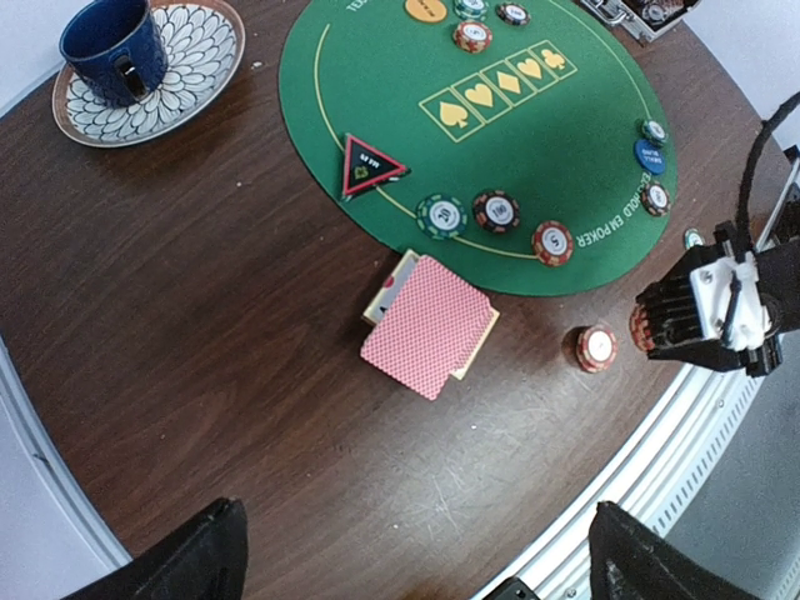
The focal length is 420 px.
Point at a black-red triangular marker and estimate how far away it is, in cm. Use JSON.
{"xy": [368, 168], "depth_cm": 34.6}
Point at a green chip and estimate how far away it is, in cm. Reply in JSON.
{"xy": [440, 213], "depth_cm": 35.6}
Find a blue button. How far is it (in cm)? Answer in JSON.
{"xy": [651, 159], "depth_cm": 43.1}
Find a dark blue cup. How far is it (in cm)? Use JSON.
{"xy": [115, 74], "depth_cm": 25.8}
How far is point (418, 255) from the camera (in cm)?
33.3
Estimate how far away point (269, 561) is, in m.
0.29
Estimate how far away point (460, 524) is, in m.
0.32
